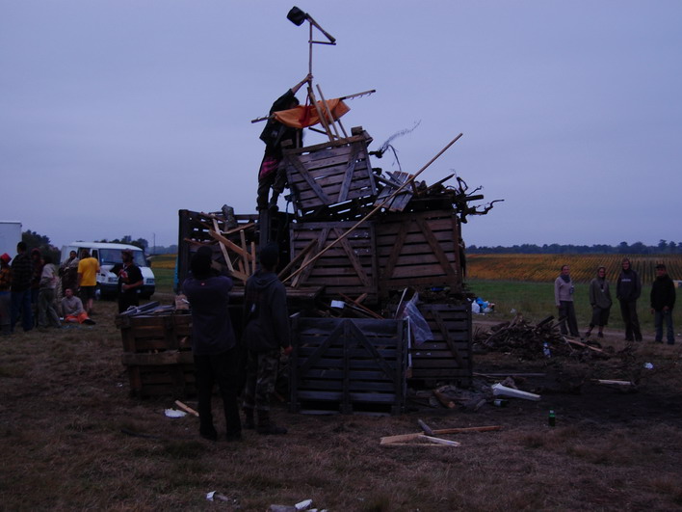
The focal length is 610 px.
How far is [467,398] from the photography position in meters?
8.26

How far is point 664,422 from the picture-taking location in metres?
7.25

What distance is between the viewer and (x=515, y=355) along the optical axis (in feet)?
41.0

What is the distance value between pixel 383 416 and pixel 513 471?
86.7 inches

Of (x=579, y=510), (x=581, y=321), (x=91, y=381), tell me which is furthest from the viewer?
(x=581, y=321)

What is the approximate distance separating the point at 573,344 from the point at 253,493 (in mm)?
9660

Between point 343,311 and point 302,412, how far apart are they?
1713 mm

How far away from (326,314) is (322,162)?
2417 mm

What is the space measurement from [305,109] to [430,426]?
581cm

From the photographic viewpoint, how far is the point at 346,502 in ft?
15.1

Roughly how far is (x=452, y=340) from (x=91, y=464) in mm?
5155

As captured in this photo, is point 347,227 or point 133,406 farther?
point 347,227

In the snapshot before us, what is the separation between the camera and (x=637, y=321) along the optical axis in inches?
578

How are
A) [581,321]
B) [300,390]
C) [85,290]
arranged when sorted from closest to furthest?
[300,390] → [85,290] → [581,321]

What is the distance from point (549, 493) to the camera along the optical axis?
488 cm

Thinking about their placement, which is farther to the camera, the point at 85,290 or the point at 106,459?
the point at 85,290

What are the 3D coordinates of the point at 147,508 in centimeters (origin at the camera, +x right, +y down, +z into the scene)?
(-138, 181, 439)

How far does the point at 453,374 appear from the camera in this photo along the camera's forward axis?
8.83m

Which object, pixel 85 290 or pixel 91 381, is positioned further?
pixel 85 290

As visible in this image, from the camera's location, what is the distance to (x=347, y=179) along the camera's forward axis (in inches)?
369

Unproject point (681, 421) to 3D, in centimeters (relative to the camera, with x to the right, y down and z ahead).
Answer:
(404, 197, 731)

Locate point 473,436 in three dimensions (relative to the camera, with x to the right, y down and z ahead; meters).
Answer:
(1.42, 1.93, 6.58)

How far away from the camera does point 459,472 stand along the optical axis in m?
5.34
